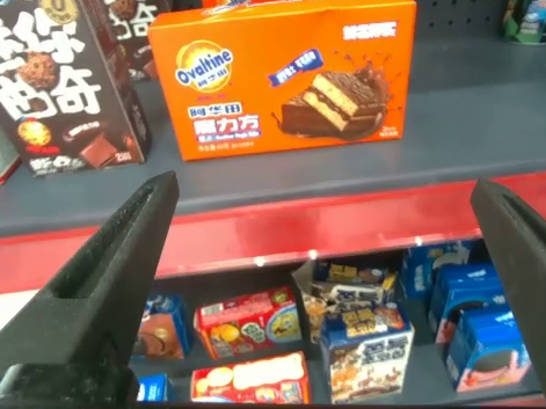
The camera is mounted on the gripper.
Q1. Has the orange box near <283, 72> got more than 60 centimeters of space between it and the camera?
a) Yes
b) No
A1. b) No

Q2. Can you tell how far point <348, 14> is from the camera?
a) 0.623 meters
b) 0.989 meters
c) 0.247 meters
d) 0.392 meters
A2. c) 0.247 meters

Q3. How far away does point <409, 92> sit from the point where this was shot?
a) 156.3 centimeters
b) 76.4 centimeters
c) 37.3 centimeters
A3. c) 37.3 centimeters

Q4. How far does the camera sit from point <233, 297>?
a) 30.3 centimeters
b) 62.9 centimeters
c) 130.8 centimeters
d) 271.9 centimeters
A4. b) 62.9 centimeters

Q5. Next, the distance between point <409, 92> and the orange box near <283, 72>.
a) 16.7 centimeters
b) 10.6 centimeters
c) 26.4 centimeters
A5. a) 16.7 centimeters

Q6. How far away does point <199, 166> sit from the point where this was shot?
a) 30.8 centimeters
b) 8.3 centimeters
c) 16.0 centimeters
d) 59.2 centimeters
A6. a) 30.8 centimeters

